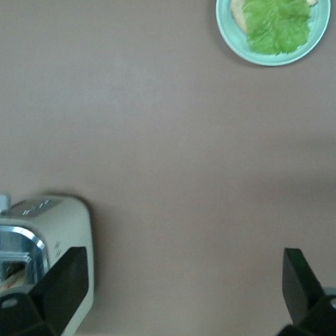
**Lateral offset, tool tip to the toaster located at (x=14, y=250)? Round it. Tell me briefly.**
About 27 cm left, I think.

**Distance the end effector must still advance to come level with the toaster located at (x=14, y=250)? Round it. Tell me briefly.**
Close to 31 cm.

